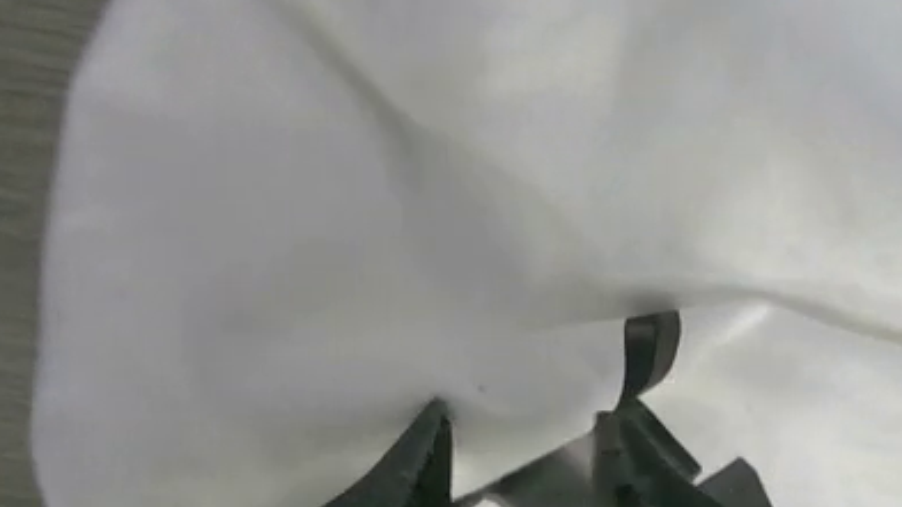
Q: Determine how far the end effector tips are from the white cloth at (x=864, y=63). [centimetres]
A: 9 centimetres
